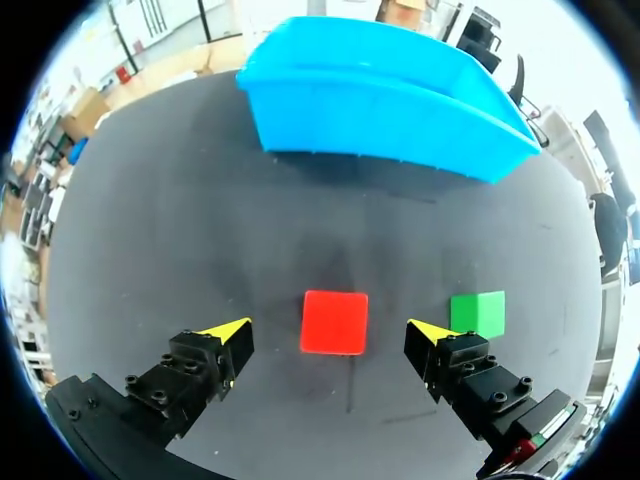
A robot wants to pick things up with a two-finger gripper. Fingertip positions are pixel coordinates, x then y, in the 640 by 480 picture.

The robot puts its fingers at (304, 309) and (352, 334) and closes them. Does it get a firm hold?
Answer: No

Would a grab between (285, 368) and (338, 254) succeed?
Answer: Yes

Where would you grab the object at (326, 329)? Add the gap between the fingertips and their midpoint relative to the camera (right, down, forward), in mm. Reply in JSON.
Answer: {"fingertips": [[284, 317], [375, 320]], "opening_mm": 51, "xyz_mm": [1, 42, 112]}

